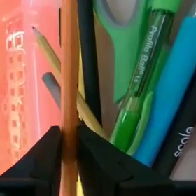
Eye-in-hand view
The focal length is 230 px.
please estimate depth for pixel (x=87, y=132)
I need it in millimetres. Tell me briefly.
The distance from the camera to pixel (x=87, y=132) is 97 millimeters.
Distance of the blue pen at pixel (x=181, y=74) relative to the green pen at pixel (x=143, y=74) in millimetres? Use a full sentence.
The Euclidean distance from the green pen at pixel (x=143, y=74) to the blue pen at pixel (x=181, y=74) measures 17 millimeters.
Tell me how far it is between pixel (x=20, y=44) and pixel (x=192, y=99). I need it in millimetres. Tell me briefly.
distance from pixel (x=20, y=44) to pixel (x=192, y=99) is roughly 167 millimeters
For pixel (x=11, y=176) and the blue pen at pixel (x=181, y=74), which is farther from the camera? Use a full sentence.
For pixel (x=11, y=176) versus the blue pen at pixel (x=181, y=74), the deeper object is the blue pen at pixel (x=181, y=74).
